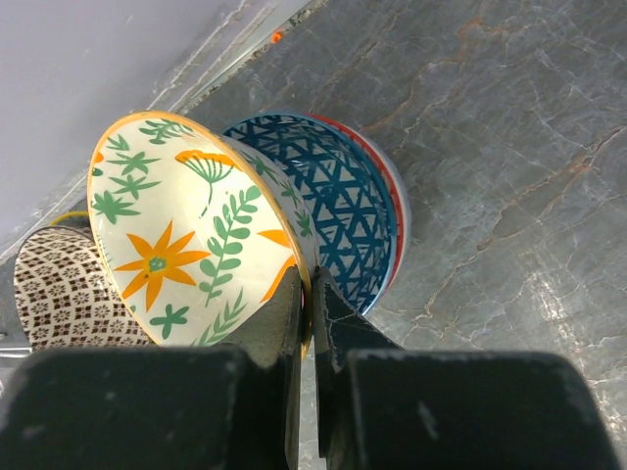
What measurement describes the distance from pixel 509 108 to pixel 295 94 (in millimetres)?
141

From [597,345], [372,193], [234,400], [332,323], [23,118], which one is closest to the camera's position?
[234,400]

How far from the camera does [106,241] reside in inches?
7.12

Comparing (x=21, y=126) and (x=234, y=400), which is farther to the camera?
(x=21, y=126)

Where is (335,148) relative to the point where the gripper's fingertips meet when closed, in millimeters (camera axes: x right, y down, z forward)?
(12, -56, 19)

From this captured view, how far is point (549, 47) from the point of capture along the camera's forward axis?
20.9 centimetres

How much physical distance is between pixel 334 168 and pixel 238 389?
14.3 cm

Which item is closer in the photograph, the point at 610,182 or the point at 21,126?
the point at 610,182

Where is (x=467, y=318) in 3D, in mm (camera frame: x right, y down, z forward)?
(101, 54, 249)

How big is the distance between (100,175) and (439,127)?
19.1cm

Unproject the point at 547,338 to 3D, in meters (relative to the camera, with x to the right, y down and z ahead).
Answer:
(0.142, 0.062, 0.231)

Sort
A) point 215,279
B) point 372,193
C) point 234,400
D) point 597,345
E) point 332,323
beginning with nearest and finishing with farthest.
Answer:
1. point 234,400
2. point 332,323
3. point 372,193
4. point 215,279
5. point 597,345

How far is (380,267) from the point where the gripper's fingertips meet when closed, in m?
0.041

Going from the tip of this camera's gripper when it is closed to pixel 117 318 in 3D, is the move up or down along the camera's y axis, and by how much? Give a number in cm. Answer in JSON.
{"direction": "down", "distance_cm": 4.5}

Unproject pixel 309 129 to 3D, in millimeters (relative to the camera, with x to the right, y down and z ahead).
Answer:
(-2, -48, 172)

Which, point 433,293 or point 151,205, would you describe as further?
point 433,293

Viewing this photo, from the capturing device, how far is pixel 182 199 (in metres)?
0.190

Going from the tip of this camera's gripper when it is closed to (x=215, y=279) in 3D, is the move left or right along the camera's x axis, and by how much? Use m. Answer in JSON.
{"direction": "left", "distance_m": 0.050}

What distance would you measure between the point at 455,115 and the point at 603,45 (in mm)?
78

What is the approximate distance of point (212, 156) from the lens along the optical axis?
6.64 inches

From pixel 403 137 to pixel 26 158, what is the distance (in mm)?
290

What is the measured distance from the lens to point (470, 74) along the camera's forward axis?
226mm

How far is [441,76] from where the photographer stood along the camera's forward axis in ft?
0.765

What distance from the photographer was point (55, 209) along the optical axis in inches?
15.32

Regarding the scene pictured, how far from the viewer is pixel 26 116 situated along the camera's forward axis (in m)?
0.258

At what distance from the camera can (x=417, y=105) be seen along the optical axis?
24.1 cm

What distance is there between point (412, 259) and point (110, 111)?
25.7 centimetres
